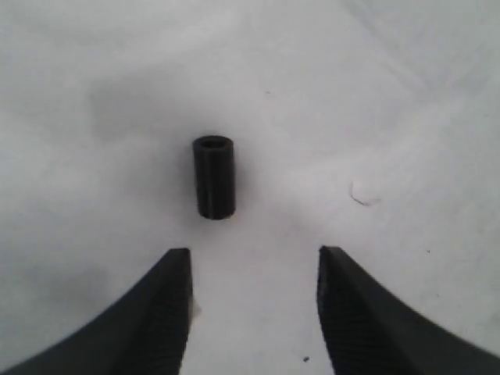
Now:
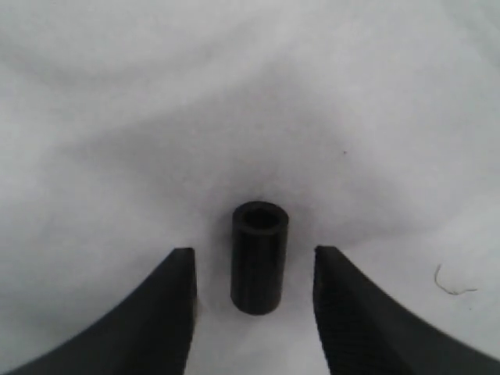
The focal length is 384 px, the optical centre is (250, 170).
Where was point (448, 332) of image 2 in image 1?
[368, 239]
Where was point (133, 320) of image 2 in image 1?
on the gripper
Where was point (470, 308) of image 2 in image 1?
[381, 217]
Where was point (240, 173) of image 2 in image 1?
[195, 113]
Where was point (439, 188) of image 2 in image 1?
[341, 118]
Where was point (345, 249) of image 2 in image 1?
[280, 172]
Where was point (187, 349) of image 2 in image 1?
on the gripper
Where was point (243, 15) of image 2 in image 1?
out of view
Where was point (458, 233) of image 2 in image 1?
[360, 153]
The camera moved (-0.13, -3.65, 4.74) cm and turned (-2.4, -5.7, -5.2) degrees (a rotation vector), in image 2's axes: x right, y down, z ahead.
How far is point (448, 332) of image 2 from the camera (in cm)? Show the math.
Same point in image 1: (368, 239)
Lens distortion: small
Without the rotation = (368, 239) rotated by (2.4, 5.7, 5.2) degrees = (404, 237)
Parallax in y = 237 - 332 = -95 px
Pixels from centre = 237 - 170 = 67 px
Depth = (focal length * move down - pixels from centre * move ahead) / parallax = (384 * (-3.65) - 67 * 4.74) / (-95) = (-1401.6 - 317.58) / (-95) = -1719.18 / (-95) = 18.1 cm
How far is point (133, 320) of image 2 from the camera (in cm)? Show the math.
Same point in image 1: it moves with the camera, so can't triangulate
Estimated depth ~ 7.7 cm
